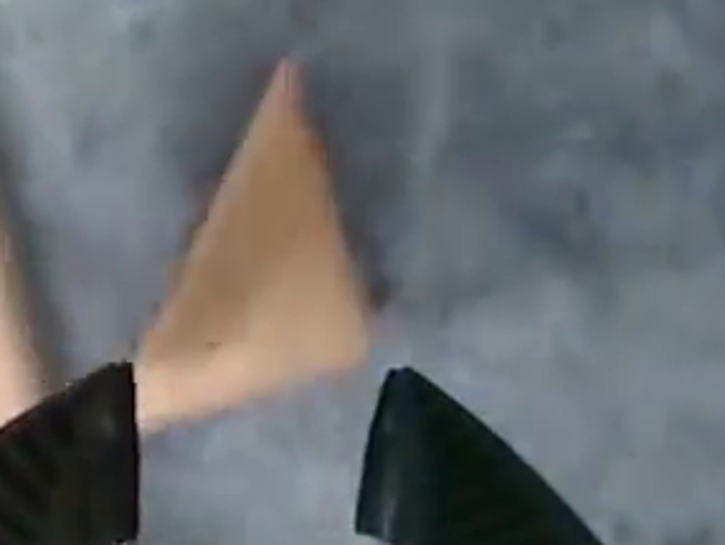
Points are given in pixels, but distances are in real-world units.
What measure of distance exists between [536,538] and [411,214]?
0.046 metres

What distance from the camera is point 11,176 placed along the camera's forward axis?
132mm

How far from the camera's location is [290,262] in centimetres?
13.0

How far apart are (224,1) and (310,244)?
2.9cm

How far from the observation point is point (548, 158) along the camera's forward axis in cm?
13.6

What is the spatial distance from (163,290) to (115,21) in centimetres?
3.3

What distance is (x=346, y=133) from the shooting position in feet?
0.438

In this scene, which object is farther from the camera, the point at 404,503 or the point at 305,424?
the point at 305,424

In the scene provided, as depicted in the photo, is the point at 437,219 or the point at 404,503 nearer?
the point at 404,503

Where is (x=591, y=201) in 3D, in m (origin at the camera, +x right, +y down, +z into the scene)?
(0.026, -0.008, 0.138)

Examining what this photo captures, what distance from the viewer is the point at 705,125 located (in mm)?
136

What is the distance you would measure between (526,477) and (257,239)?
0.040 meters

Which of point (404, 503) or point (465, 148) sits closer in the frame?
point (404, 503)

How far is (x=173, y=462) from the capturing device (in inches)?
5.76

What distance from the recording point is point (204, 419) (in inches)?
5.69

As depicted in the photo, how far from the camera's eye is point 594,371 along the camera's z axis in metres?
0.145

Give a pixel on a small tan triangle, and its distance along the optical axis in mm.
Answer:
[259, 247], 130 mm

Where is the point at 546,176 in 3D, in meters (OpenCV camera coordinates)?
(0.021, -0.011, 0.137)
